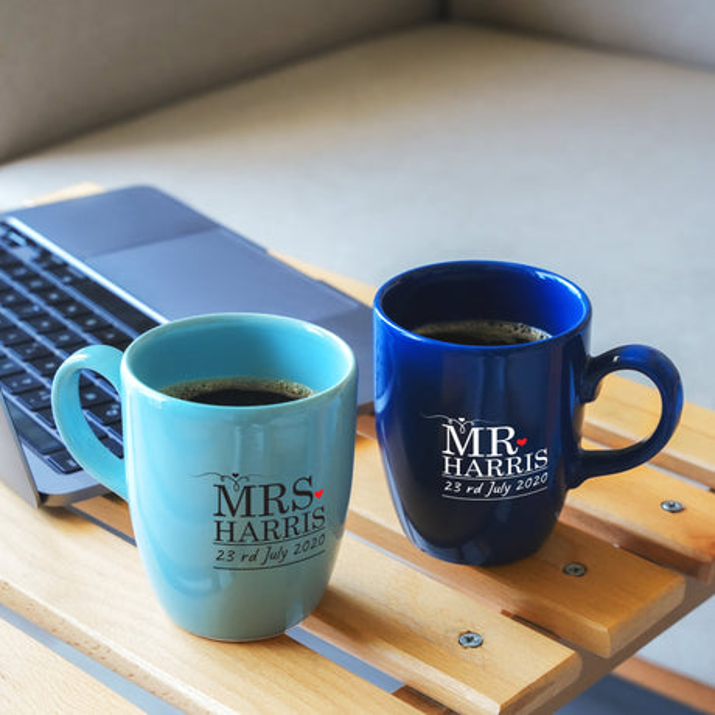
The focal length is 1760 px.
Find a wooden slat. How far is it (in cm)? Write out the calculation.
Pixel: (428, 652)
Edges: (87, 502), (558, 689)
Size in pixels = √((558 − 87)² + (689 − 502)²) = 507 px
Actual size ≈ 18.7 cm
Distance from the camera = focal length × actual size ÷ size in pixels = 1760 × 18.7 ÷ 507 = 64.9 cm
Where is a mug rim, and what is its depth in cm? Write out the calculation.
Pixel: (240, 319)
Edges: (125, 356), (355, 362)
Size in pixels = √((355 − 125)² + (362 − 356)²) = 230 px
Actual size ≈ 8.2 cm
Distance from the camera = focal length × actual size ÷ size in pixels = 1760 × 8.2 ÷ 230 = 62.7 cm
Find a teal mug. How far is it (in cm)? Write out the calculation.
Pixel: (227, 463)
Edges: (190, 320), (271, 634)
Size in pixels = √((271 − 190)² + (634 − 320)²) = 324 px
Actual size ≈ 11.3 cm
Distance from the camera = focal length × actual size ÷ size in pixels = 1760 × 11.3 ÷ 324 = 61.4 cm
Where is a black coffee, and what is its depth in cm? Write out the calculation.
Pixel: (238, 390)
Edges: (162, 390), (310, 392)
Size in pixels = √((310 − 162)² + (392 − 390)²) = 148 px
Actual size ≈ 5.4 cm
Distance from the camera = focal length × actual size ÷ size in pixels = 1760 × 5.4 ÷ 148 = 64.2 cm
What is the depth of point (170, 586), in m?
0.631
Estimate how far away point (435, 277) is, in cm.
68.4
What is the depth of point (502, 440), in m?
0.637
